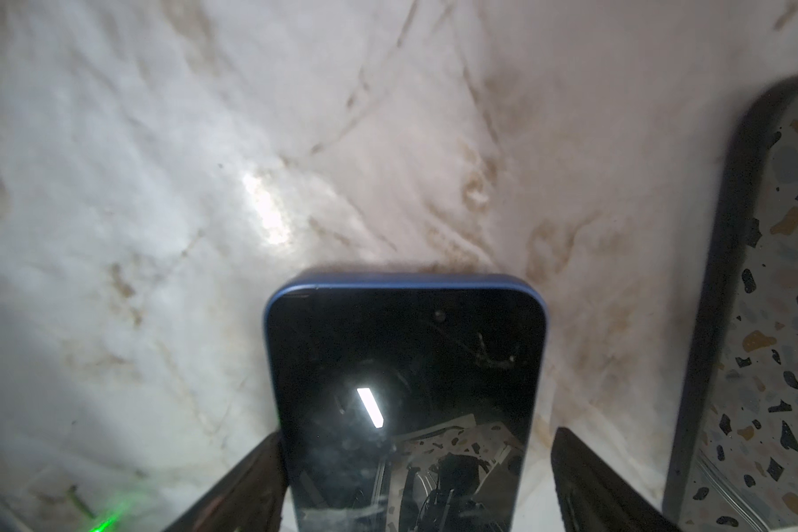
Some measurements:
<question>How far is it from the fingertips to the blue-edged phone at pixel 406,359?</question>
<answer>37 mm.</answer>
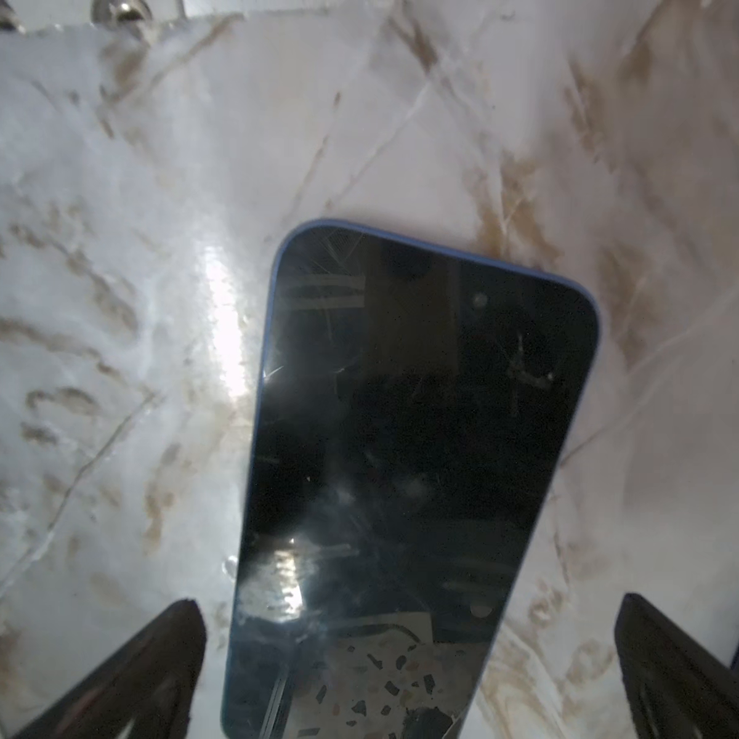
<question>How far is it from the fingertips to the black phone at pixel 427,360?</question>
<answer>56 mm.</answer>
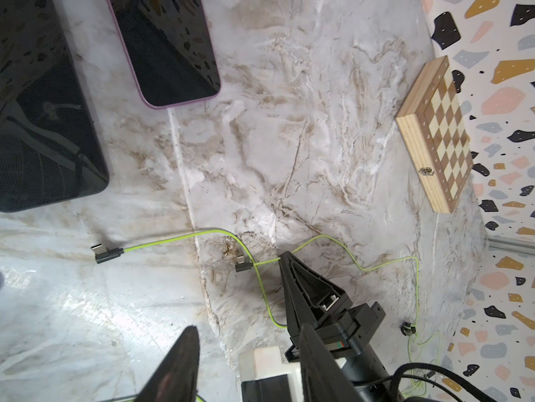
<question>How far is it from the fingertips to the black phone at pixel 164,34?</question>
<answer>212 mm.</answer>
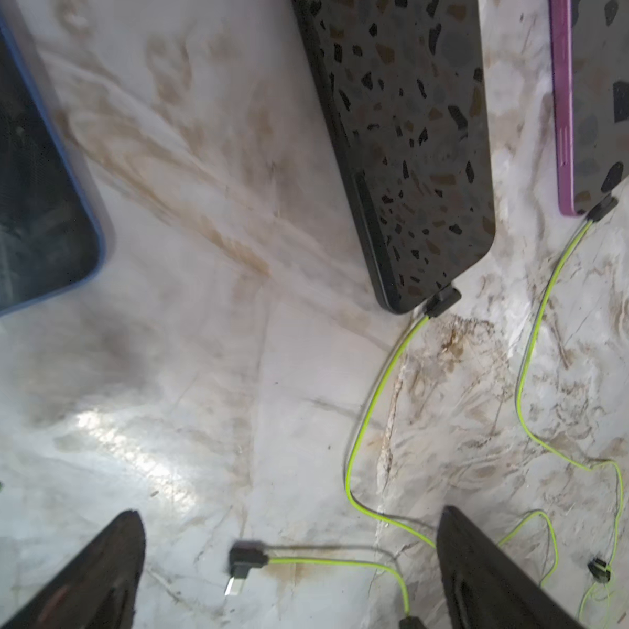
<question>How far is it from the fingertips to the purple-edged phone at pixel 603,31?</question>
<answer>244 mm.</answer>
